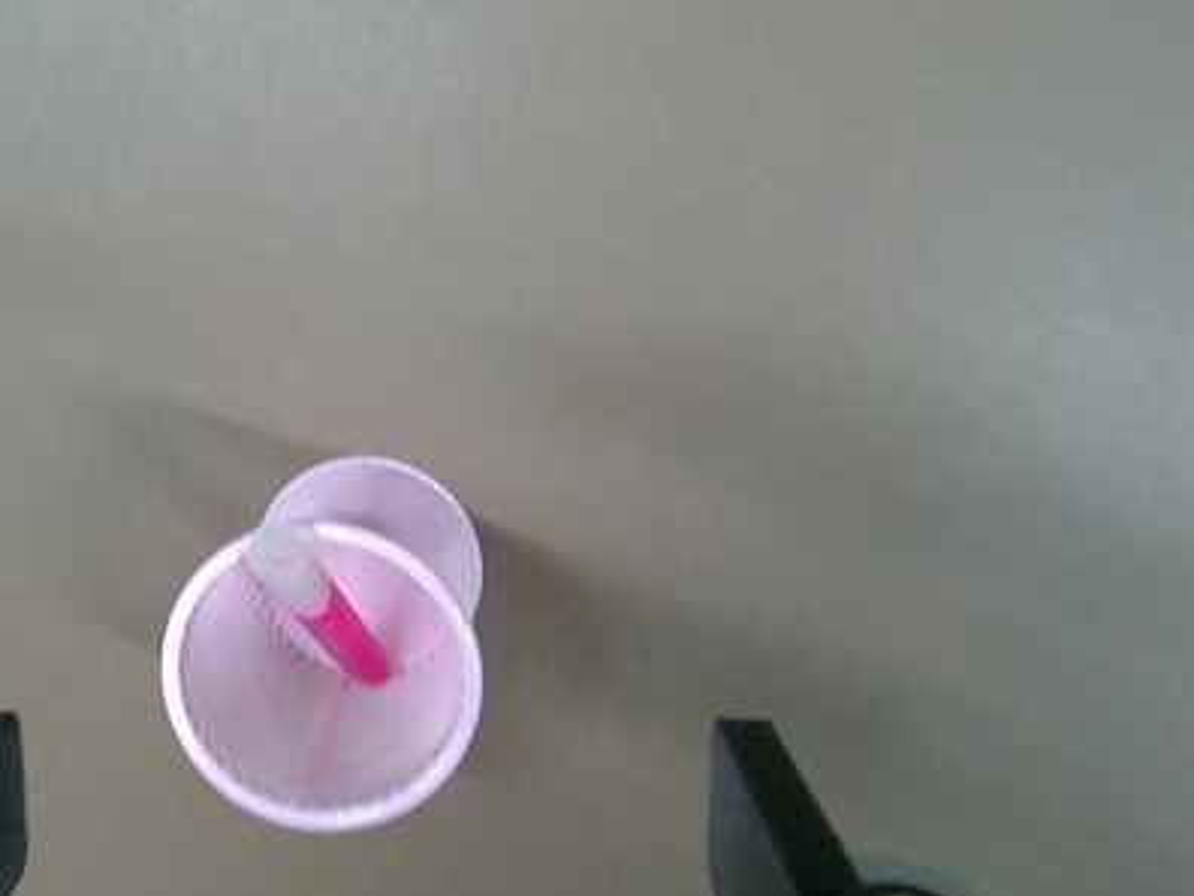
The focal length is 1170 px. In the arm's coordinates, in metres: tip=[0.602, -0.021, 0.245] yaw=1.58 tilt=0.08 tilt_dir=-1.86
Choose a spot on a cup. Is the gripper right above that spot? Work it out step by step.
Cup: at (375, 755)
Going straight down, the gripper lands at: (471, 481)
Error right in the image ≈ -0.027 m
Error up in the image ≈ -0.074 m
Image right, in the arm's axes = (cos(yaw), sin(yaw)) = (cos(1.58), sin(1.58)) = (-0.009, 1.000)
Image up, in the arm's axes = (-sin(yaw), cos(yaw)) = (-1.000, -0.009)
Move = error right × image right + error up × image up = -0.027 × (-0.009, 1.000) + (-0.074) × (-1.000, -0.009) = (0.074, -0.026) m
Goal = tip + move = (0.602, -0.021) + (0.074, -0.026) = (0.676, -0.047) m
Distance to move = √(0.074² + (-0.026)²) = 0.078 m
Lined up (within 0.02 m)? 0.078 ≥ 0.02, so no
